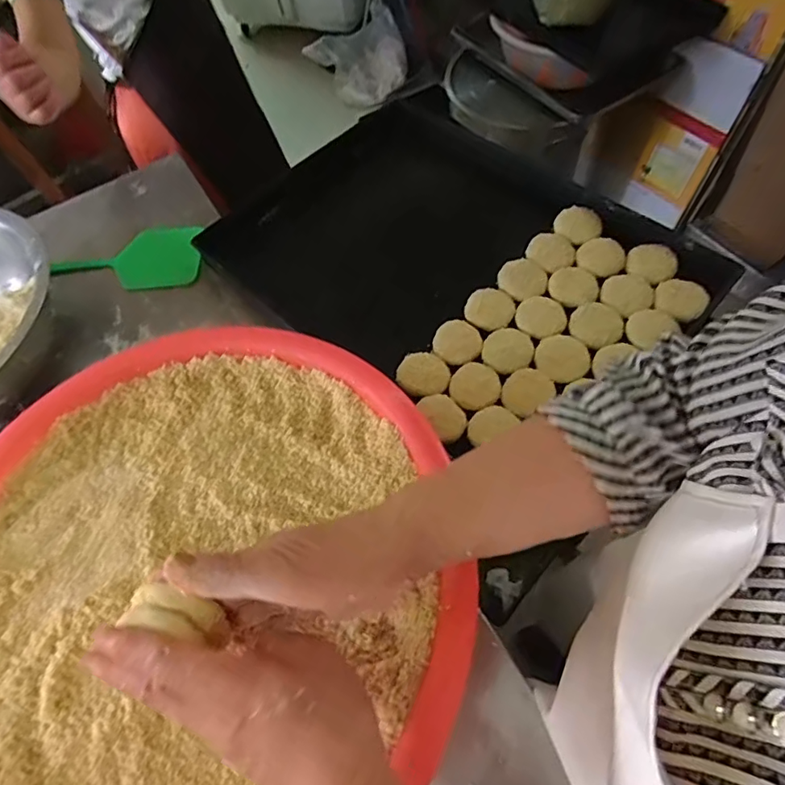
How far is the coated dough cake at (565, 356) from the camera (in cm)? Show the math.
Edges: (534, 359), (591, 359)
Real span ≈ 6.3 cm
Span in the image = 591 - 534 = 57 px
Focal length ≈ 530 px
Depth = focal length × real span / span in the image = 530 × 6.3 / 57 = 58.6 cm
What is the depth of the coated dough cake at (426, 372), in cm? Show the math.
Edges: (395, 374), (451, 374)
Real span ≈ 6.3 cm
Span in the image = 451 - 395 = 56 px
Depth = focal length × real span / span in the image = 530 × 6.3 / 56 = 59.6 cm
